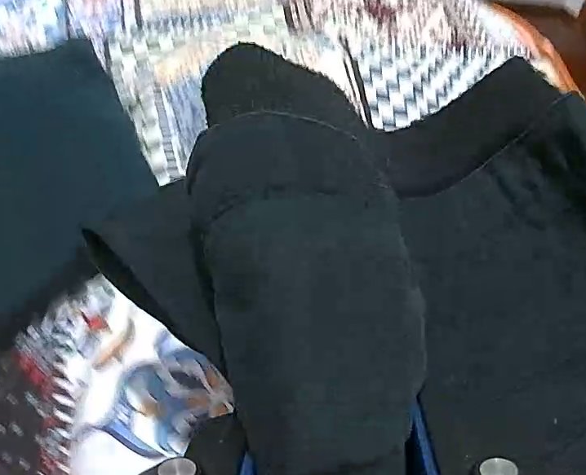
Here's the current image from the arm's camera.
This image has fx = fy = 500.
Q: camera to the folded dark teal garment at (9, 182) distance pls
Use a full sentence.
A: The folded dark teal garment at (9, 182) has a depth from the camera of 0.343 meters.
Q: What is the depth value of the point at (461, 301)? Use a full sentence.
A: The depth of the point at (461, 301) is 0.161 meters.
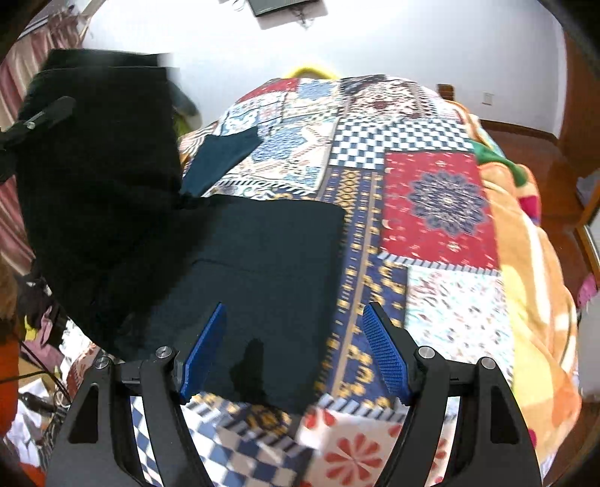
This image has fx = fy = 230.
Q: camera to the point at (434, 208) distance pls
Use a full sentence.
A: The point at (434, 208) has a depth from the camera of 0.260 meters.
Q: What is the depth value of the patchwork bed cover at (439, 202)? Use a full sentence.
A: The depth of the patchwork bed cover at (439, 202) is 0.262 meters.
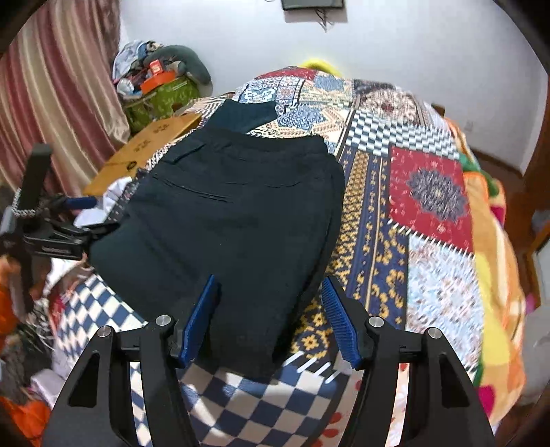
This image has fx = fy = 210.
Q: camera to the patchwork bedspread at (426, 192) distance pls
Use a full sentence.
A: The patchwork bedspread at (426, 192) has a depth from the camera of 0.268 meters.
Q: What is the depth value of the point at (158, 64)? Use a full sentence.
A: The depth of the point at (158, 64) is 1.047 meters.
